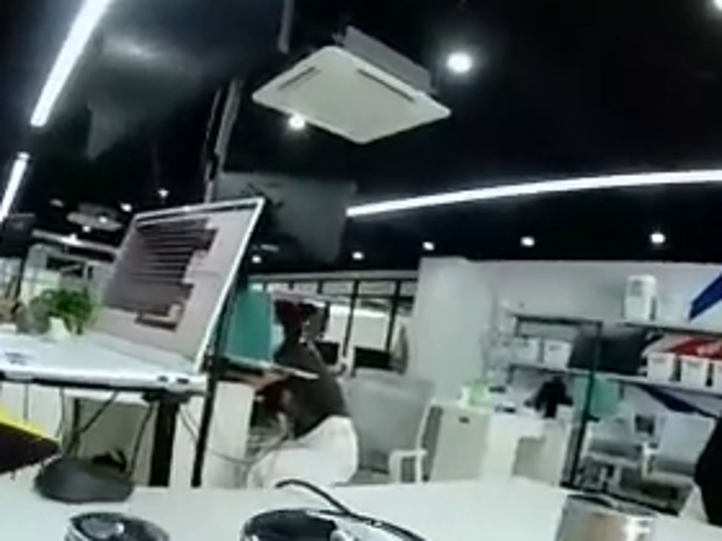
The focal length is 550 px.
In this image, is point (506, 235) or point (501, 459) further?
point (506, 235)

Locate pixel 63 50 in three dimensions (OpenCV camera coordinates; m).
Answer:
(-1.833, -1.482, 2.897)

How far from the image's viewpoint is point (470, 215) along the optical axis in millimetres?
5566

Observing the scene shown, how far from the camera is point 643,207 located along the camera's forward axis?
15.498 feet

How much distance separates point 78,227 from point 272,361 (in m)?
5.32

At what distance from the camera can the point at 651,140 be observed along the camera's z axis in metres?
3.62

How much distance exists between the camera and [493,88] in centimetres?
357.8

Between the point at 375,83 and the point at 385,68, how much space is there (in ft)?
0.39

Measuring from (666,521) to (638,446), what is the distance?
146.99 inches

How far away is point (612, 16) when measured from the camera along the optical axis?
2.56m

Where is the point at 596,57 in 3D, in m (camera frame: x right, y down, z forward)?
(1.446, -1.350, 2.957)

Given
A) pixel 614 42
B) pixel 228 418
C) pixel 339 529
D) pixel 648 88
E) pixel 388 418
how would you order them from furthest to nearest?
pixel 648 88 > pixel 614 42 > pixel 388 418 > pixel 228 418 > pixel 339 529

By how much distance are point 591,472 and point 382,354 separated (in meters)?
2.57

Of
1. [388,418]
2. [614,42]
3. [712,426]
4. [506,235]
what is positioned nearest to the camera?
[388,418]

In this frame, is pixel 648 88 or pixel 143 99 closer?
pixel 143 99

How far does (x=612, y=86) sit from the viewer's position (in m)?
3.18

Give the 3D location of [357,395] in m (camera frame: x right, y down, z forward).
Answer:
(-0.016, 0.579, 2.483)

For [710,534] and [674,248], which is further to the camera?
[674,248]

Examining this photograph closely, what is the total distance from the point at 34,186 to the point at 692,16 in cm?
684.2

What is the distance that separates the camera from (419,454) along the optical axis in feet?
7.63

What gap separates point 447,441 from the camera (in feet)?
11.20

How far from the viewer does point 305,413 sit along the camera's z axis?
220.9 centimetres

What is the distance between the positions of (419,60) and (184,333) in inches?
126.28
